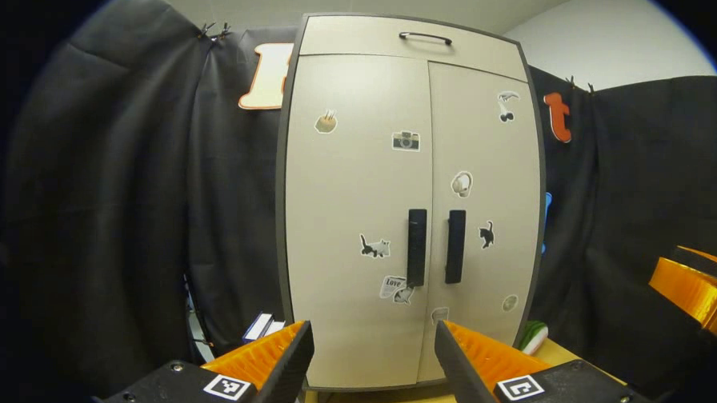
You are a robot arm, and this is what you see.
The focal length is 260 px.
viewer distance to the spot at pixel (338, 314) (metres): 0.416
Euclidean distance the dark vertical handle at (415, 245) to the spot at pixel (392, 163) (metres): 0.157
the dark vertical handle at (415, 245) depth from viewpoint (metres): 0.398
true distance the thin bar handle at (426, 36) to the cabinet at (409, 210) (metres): 0.415
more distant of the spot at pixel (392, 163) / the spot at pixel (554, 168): spot at pixel (554, 168)
